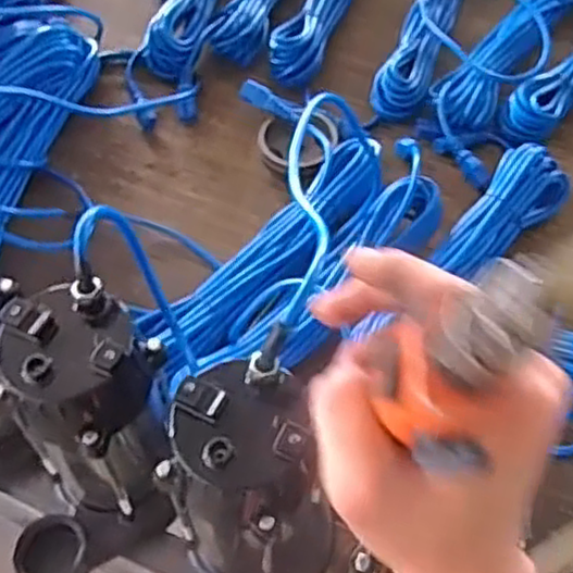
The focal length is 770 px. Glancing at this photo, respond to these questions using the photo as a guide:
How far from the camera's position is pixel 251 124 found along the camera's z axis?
89.3 cm

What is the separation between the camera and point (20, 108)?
870mm

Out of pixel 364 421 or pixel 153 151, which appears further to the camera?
pixel 153 151

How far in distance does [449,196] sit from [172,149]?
1.093 feet

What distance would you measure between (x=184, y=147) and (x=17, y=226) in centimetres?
20.3

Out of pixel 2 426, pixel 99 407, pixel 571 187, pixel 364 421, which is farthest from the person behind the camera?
pixel 571 187

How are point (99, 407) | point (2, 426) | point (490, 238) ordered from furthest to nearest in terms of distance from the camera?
point (490, 238) → point (2, 426) → point (99, 407)

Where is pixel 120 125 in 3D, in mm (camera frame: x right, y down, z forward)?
(-202, -197, 940)

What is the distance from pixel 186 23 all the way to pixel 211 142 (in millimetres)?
182

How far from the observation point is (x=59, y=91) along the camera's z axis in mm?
891

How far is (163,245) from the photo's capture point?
2.766 feet

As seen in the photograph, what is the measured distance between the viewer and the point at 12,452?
2.223 ft

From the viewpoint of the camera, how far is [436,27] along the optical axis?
96.5 centimetres

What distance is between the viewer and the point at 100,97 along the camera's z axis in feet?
3.300

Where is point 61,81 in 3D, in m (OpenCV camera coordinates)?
(-0.256, -0.235, 0.882)

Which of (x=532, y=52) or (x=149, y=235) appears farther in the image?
(x=532, y=52)

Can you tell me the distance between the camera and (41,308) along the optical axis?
1.684ft

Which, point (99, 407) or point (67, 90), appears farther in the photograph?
point (67, 90)

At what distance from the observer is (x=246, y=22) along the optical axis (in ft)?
3.206

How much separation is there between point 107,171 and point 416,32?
0.424 metres

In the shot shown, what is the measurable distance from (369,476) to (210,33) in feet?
2.713

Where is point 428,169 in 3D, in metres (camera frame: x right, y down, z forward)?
(0.172, -0.142, 0.915)

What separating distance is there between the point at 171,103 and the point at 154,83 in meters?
0.068
